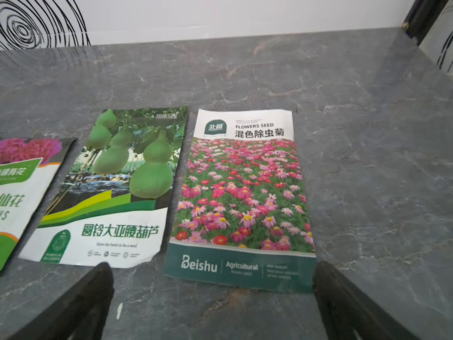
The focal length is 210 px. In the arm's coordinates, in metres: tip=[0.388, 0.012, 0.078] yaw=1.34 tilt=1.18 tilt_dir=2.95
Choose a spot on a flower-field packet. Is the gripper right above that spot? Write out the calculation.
Flower-field packet: at (244, 193)
Going straight down, the gripper lands at: (224, 298)
Gap right in the picture ≈ 0.020 m
Gap up in the picture ≈ 0.075 m
Picture right, in the arm's axes = (cos(yaw), sin(yaw)) = (cos(1.34), sin(1.34)) = (0.229, 0.973)
Picture up, in the arm's axes = (-sin(yaw), cos(yaw)) = (-0.973, 0.229)
Move = gap right × picture right + gap up × picture up = 0.020 × (0.229, 0.973) + 0.075 × (-0.973, 0.229) = (-0.068, 0.037) m
New position = tip + move = (0.388, 0.012) + (-0.068, 0.037) = (0.320, 0.049) m
Distance to move = √((-0.068)² + 0.037²) = 0.077 m
Lined up (within 0.02 m)? 0.077 ≥ 0.02, so no
